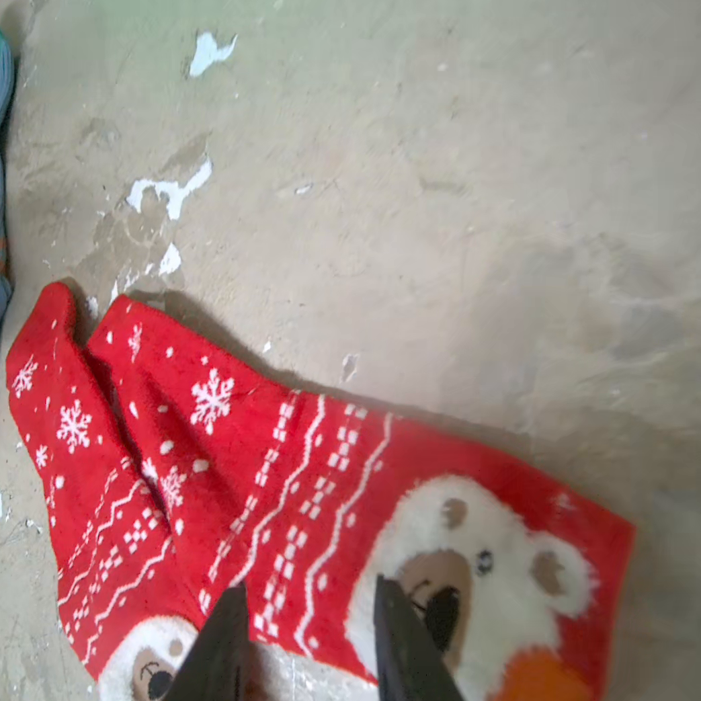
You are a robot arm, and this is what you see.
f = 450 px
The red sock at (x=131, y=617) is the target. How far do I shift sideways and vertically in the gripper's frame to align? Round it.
left: 0.07 m and down: 0.09 m
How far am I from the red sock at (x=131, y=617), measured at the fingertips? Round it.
0.13 m
